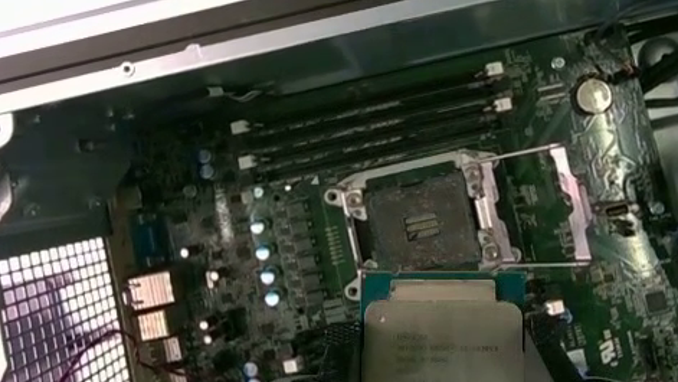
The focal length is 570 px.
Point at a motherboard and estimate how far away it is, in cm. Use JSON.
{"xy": [505, 159], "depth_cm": 33.2}
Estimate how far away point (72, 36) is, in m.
0.360
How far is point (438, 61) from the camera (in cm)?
33.3
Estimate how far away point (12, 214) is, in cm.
21.0
